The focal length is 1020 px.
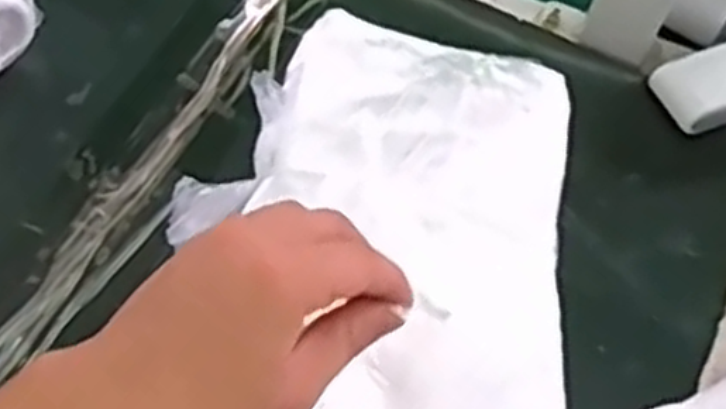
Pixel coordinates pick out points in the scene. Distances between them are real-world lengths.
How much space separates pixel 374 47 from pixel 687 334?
0.215 meters

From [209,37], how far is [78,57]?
0.270ft

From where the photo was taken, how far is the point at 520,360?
0.478 meters

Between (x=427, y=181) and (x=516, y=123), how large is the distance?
6.4 centimetres

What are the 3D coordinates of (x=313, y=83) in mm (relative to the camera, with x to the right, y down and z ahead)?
(-26, -63, 533)

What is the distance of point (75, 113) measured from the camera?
0.586m

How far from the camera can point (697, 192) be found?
0.598 m

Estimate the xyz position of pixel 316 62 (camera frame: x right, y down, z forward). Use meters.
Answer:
(-0.025, -0.075, 0.539)

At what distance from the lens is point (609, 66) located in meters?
0.631

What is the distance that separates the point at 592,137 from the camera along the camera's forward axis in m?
0.605

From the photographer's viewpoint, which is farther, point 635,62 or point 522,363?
point 635,62

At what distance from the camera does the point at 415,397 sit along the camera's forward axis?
1.479ft

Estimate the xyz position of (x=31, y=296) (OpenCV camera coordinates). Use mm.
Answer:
(-169, 48, 508)

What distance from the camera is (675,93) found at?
0.611 m

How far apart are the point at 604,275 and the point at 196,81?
0.828 feet

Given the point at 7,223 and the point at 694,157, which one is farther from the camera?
the point at 694,157

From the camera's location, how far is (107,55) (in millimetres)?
613

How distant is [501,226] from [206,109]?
0.608 feet

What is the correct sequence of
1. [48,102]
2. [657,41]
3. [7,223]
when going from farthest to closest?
[657,41] → [48,102] → [7,223]

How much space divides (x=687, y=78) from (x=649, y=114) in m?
0.029

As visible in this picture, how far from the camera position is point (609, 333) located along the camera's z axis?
1.771 ft

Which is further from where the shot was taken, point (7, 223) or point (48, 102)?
point (48, 102)

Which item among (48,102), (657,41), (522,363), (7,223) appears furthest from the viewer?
(657,41)
